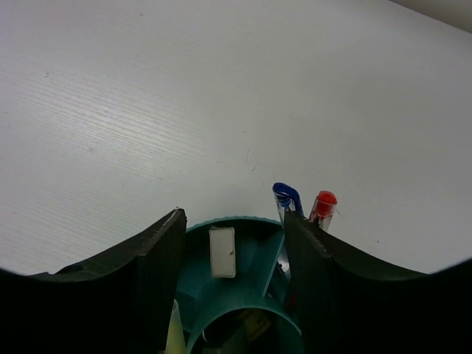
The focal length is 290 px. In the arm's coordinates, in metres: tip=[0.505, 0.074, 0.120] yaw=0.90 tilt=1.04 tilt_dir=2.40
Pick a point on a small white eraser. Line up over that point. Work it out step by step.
Small white eraser: pixel (222, 237)
Going straight down, the gripper lands at: (229, 218)
Error right in the image ≈ -0.003 m
Error up in the image ≈ -0.012 m
Image right, in the arm's axes = (cos(yaw), sin(yaw)) = (cos(0.90), sin(0.90)) = (0.622, 0.783)
Image up, in the arm's axes = (-sin(yaw), cos(yaw)) = (-0.783, 0.622)
Move = error right × image right + error up × image up = -0.003 × (0.622, 0.783) + (-0.012) × (-0.783, 0.622) = (0.008, -0.010) m
Target = tip + move = (0.505, 0.074) + (0.008, -0.010) = (0.513, 0.064) m
Length of the move = √(0.008² + (-0.010)²) = 0.013 m
Lined up already (within 0.02 m)? 0.013 < 0.02, so yes
